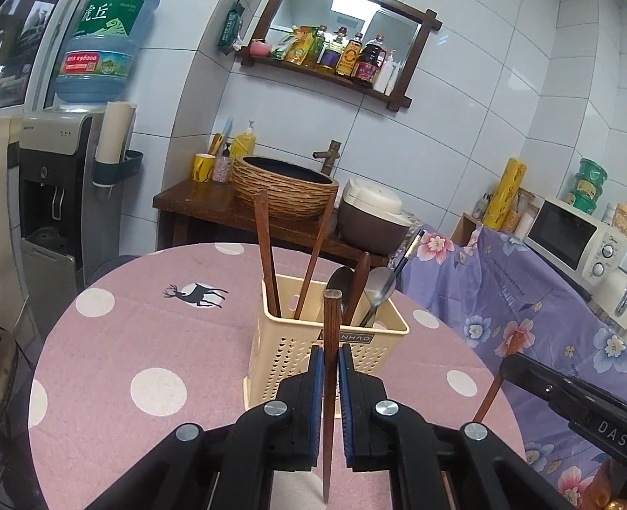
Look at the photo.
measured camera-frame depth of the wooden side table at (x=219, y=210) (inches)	32.9
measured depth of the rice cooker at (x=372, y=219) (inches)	32.3
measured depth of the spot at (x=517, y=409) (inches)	23.9
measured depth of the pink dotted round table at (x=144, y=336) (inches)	13.1
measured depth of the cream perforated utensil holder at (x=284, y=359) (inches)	9.7
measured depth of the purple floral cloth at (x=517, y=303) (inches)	32.0
